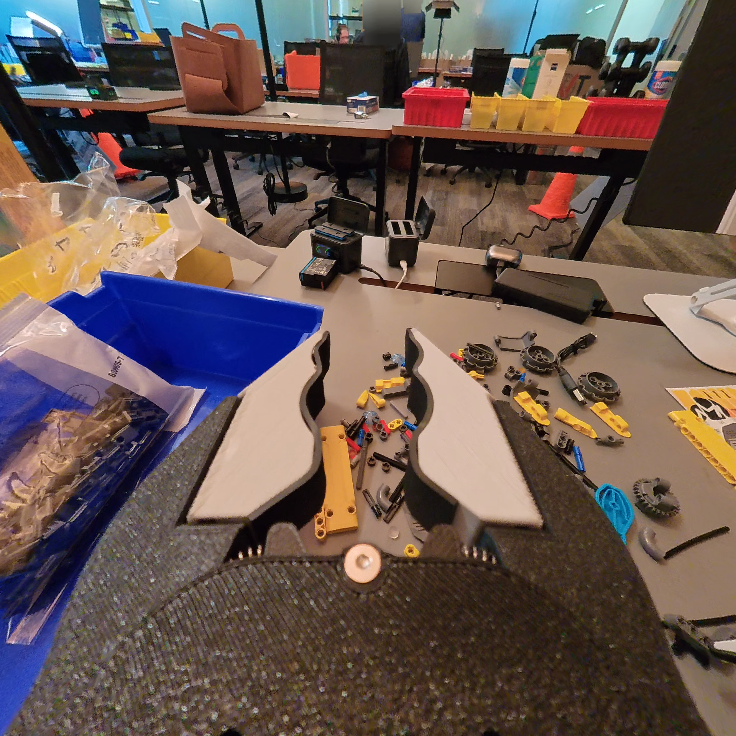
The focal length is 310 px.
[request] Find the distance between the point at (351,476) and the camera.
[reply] Approx. 25.0 cm
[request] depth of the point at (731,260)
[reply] Approx. 222.1 cm
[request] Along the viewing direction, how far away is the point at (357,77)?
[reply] Approx. 207.8 cm
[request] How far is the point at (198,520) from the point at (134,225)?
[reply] Approx. 45.0 cm
